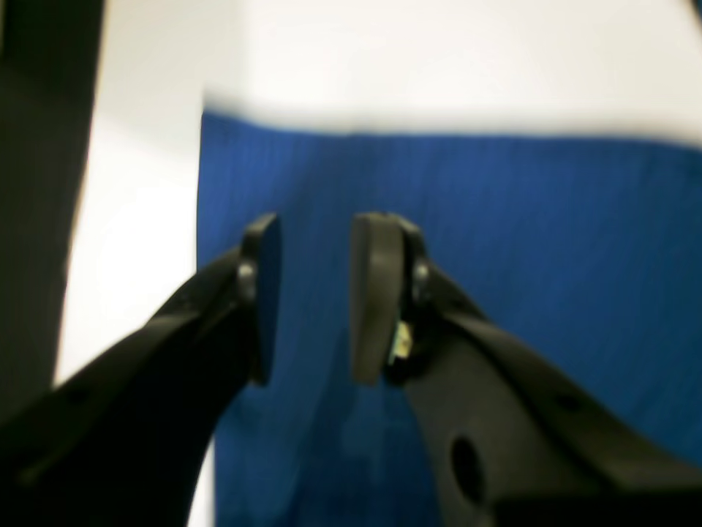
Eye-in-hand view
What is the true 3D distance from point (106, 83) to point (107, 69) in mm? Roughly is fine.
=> 10 mm
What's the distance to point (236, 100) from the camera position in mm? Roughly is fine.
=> 246 mm
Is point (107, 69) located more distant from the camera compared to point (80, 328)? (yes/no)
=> Yes
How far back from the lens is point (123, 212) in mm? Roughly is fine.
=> 222 mm
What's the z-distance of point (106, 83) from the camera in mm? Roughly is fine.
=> 234 mm
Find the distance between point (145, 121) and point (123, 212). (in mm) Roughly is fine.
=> 59 mm
